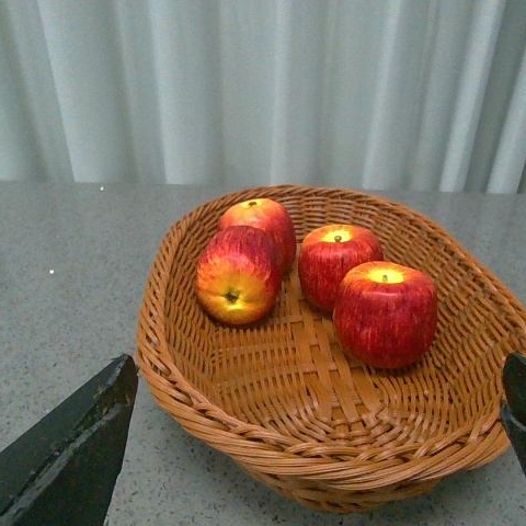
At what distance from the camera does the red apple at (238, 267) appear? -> around 0.311 meters
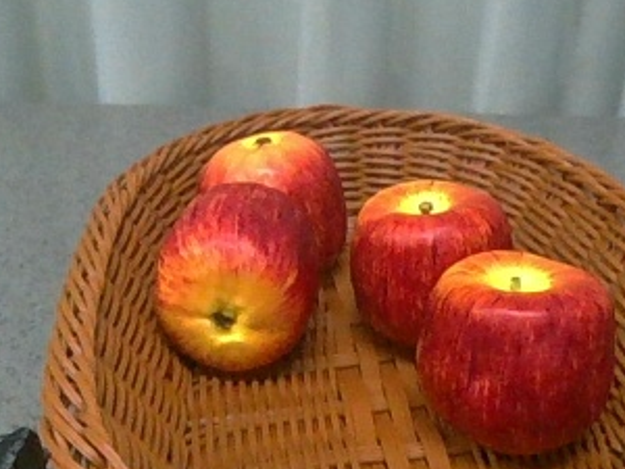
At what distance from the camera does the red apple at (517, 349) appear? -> around 0.272 meters
